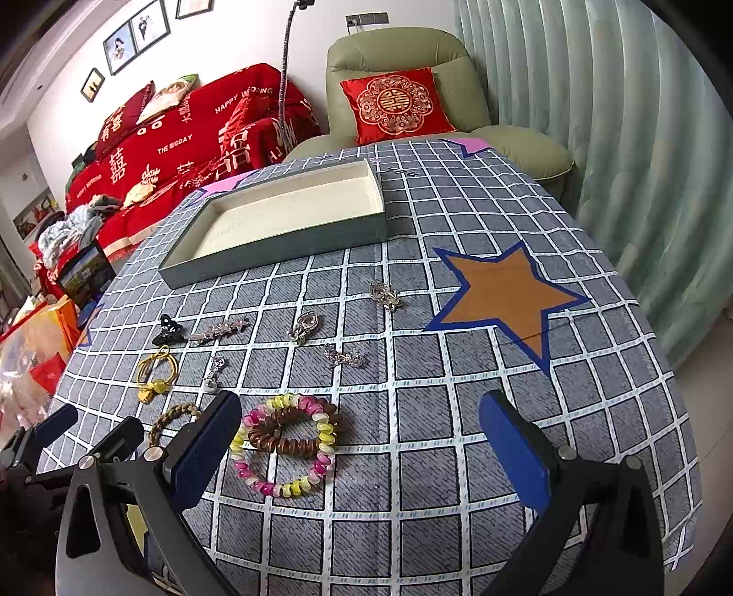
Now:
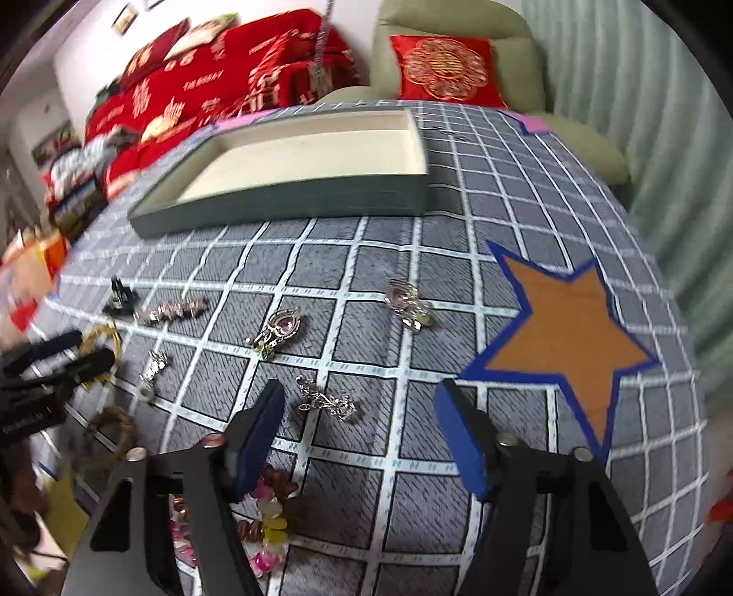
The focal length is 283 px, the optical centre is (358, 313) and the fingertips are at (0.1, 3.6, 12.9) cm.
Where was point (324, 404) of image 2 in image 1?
[342, 361]
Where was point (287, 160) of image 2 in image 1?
[278, 215]
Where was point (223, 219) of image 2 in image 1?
[243, 265]
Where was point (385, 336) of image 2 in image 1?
[374, 317]
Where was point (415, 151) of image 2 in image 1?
[375, 194]
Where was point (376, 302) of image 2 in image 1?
[365, 299]
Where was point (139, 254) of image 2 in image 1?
[173, 299]
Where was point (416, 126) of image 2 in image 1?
[373, 172]
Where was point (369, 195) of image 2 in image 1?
[347, 233]
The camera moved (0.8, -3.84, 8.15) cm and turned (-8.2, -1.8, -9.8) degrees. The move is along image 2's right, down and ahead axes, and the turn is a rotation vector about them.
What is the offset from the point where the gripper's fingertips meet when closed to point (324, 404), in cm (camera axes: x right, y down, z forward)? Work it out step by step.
Same point in image 1: (342, 361)
Lens distortion: small
With the camera's turn undone = (342, 361) rotated by (8.2, 1.8, 9.8) degrees = (347, 318)
Shift in y = 318 − 404 = -86 px
Pixels from centre = 318 − 313 = 5 px
Depth = (focal length × move down − pixels from centre × move ahead) ÷ shift = (283 × (-3.84) − 5 × 8.15) ÷ (-86) = (-1086.72 − 40.75) ÷ (-86) = -1127.47 ÷ (-86) = 13.1 cm
Right of the camera ≈ -1.7 cm
Down from the camera ≈ 4.4 cm
Offset = (right, down, depth) − fingertips = (-1.7, 4.4, 13.1) − (0.1, 3.6, 12.9) = (-1.8, 0.8, 0.2) cm
Would the fingertips close on that exact spot? yes
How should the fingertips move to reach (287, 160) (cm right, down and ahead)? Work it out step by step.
Same point in image 1: (278, 215)
Lens distortion: too large to triangulate
Estimated depth ≈ 27.5 cm
Right of the camera ≈ -8.0 cm
Down from the camera ≈ -17.0 cm
Offset = (right, down, depth) − fingertips = (-8.0, -17.0, 27.5) − (0.1, 3.6, 12.9) = (-8.1, -20.6, 14.6) cm
Would the fingertips close on that exact spot? no
